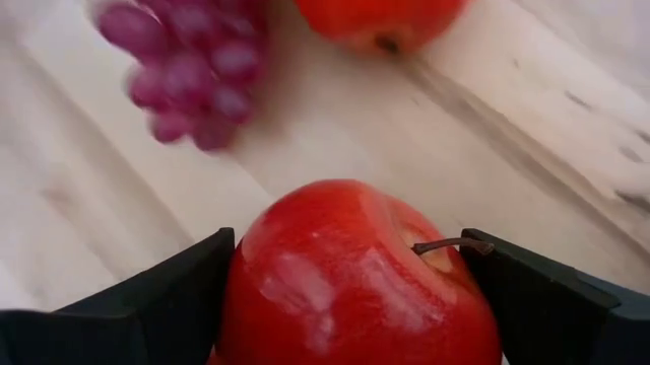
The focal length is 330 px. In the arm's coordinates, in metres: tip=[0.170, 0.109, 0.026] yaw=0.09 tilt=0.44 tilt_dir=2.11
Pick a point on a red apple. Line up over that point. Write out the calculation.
Red apple: at (339, 300)
Where the gripper would land: (354, 240)
Error right in the picture ≈ 0.001 m
Error up in the picture ≈ -0.008 m
Picture right, in the arm's axes = (cos(yaw), sin(yaw)) = (cos(0.09), sin(0.09)) = (0.996, 0.090)
Picture up, in the arm's axes = (-sin(yaw), cos(yaw)) = (-0.090, 0.996)
Move = error right × picture right + error up × picture up = 0.001 × (0.996, 0.090) + (-0.008) × (-0.090, 0.996) = (0.002, -0.008) m
New position = tip + move = (0.170, 0.109) + (0.002, -0.008) = (0.172, 0.101) m
Length of the move = √(0.002² + (-0.008)²) = 0.008 m
Lined up before moving (within 0.02 m)? 0.008 < 0.02, so yes
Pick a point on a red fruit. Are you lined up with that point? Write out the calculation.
Red fruit: at (389, 26)
Where the gripper would land: (354, 240)
Error right in the picture ≈ 0.012 m
Error up in the picture ≈ 0.072 m
Picture right, in the arm's axes = (cos(yaw), sin(yaw)) = (cos(0.09), sin(0.09)) = (0.996, 0.090)
Picture up, in the arm's axes = (-sin(yaw), cos(yaw)) = (-0.090, 0.996)
Move = error right × picture right + error up × picture up = 0.012 × (0.996, 0.090) + 0.072 × (-0.090, 0.996) = (0.005, 0.073) m
New position = tip + move = (0.170, 0.109) + (0.005, 0.073) = (0.175, 0.182) m
Length of the move = √(0.005² + 0.073²) = 0.073 m
Lined up (within 0.02 m)? 0.073 ≥ 0.02, so no
